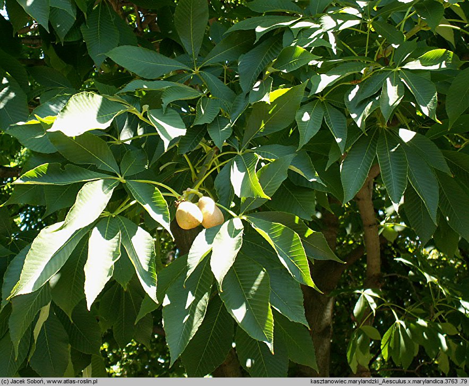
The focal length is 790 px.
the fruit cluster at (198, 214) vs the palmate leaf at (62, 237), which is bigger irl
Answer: palmate leaf
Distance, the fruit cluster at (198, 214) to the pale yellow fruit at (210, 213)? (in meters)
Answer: 0.020
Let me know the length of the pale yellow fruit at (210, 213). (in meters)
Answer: 0.039
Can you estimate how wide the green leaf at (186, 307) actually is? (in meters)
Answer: 0.050
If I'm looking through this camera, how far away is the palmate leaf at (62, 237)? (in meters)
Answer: 0.921
